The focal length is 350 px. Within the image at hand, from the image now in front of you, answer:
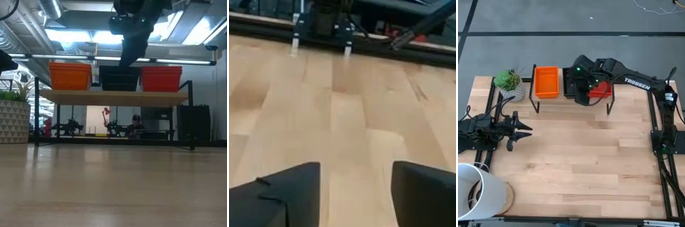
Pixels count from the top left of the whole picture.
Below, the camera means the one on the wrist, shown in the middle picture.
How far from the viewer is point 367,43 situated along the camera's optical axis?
0.71m

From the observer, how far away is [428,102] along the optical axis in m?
0.58

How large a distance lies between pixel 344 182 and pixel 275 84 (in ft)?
0.78

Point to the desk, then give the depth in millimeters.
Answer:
[329, 128], 446 millimeters

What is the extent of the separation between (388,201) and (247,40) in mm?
486

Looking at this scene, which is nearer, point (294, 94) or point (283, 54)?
point (294, 94)

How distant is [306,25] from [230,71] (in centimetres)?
20.5

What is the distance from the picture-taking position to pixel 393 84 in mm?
621

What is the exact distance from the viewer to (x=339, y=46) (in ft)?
2.31

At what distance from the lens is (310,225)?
0.265ft

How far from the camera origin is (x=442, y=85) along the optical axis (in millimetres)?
660

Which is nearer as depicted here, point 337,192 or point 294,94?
point 337,192

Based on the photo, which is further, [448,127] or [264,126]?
[448,127]

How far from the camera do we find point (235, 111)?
0.44m

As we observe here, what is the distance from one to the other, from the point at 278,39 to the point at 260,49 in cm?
6.7

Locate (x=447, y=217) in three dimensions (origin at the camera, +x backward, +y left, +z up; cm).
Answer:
(-7.3, -2.1, -2.1)

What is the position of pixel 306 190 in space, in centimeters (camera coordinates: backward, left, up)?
(-8.1, 0.8, -1.8)

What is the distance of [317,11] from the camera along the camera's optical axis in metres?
0.68
